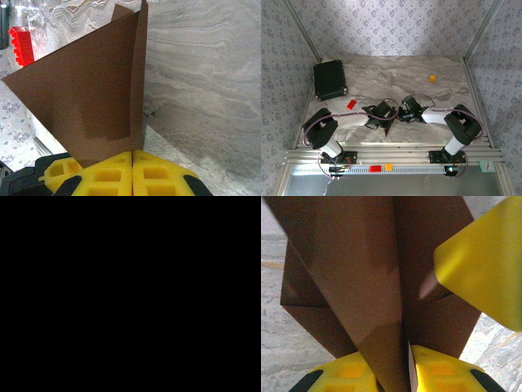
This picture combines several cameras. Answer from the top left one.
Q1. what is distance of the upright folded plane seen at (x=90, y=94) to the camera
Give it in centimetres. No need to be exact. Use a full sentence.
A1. The distance from the camera to the upright folded plane seen at (x=90, y=94) is 9 centimetres.

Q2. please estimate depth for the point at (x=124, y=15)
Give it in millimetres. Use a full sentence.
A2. Looking through the camera, the point at (x=124, y=15) is about 103 millimetres away.

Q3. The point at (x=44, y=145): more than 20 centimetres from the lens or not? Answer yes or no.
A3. Yes.

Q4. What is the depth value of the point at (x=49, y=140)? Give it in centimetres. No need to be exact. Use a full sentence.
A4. In camera coordinates, the point at (x=49, y=140) has a depth of 39 centimetres.

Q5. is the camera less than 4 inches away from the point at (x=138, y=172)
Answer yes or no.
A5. Yes.

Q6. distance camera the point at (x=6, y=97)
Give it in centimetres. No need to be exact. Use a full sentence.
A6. From the lens, the point at (x=6, y=97) is about 54 centimetres away.

